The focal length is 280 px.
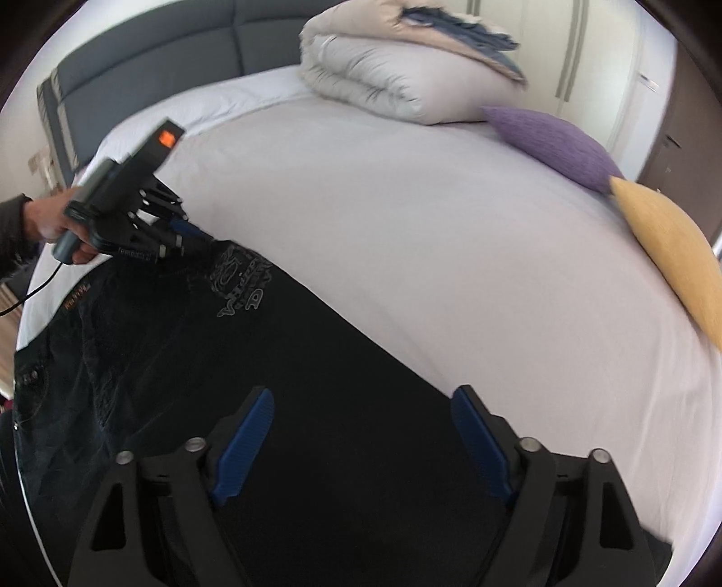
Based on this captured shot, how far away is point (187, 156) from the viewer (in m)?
0.529

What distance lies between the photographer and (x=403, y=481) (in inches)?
6.09

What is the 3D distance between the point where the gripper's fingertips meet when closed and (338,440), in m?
0.065

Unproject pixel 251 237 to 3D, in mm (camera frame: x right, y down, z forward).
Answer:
(-133, -91, 310)

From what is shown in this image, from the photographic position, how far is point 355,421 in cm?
17.9

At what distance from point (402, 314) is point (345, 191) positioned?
0.217 meters

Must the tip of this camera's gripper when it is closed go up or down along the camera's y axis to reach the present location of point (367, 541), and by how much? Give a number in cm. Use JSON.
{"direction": "down", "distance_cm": 10.4}

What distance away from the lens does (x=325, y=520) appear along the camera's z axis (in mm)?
138

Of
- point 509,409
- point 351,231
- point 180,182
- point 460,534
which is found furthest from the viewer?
point 180,182

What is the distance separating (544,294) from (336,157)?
39.6 centimetres

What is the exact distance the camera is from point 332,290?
0.851ft

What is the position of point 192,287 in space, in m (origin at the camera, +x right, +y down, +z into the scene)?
(-0.168, -0.025, 0.240)

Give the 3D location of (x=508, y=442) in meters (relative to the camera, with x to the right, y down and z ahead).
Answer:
(0.048, 0.043, 0.076)

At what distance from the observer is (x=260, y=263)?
246 millimetres

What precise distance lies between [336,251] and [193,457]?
0.251 metres

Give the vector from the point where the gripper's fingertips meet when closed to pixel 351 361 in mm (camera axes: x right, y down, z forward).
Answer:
(-8, -1, 75)

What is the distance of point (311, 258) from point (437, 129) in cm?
54.1

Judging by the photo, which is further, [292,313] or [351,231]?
[351,231]

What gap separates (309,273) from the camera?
0.273 m

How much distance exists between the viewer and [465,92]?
1.689 ft

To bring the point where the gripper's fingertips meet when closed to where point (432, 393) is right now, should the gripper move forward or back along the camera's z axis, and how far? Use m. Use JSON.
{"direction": "forward", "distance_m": 0.062}

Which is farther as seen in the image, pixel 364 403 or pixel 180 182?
pixel 180 182

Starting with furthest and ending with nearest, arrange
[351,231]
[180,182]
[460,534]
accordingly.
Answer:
[180,182], [351,231], [460,534]

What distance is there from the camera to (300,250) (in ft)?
0.958

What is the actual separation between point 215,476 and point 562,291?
359 millimetres

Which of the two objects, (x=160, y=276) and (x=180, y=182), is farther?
(x=180, y=182)

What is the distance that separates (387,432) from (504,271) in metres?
0.220
